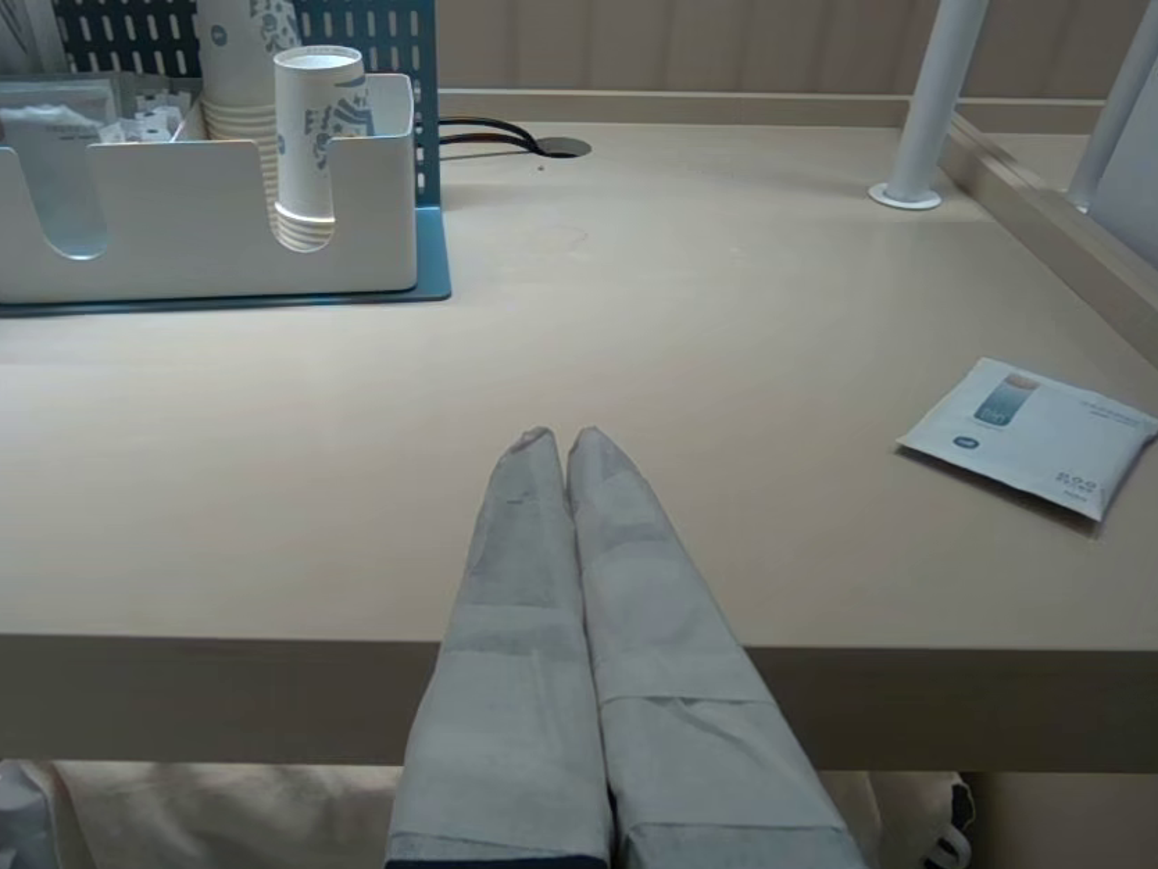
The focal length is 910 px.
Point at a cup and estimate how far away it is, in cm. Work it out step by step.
Position in the image: (321, 106)
Edge pixels: (278, 134), (374, 130)
Size in pixels = √((374 - 278)² + (134 - 130)²) = 96 px
True size ≈ 5.8 cm
Depth = focal length · true size / size in pixels = 910 · 5.8 / 96 = 55.0 cm
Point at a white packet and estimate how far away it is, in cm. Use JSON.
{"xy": [1024, 428], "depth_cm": 48.5}
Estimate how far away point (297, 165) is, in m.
0.552
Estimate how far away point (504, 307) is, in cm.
60.0
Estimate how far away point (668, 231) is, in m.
0.701
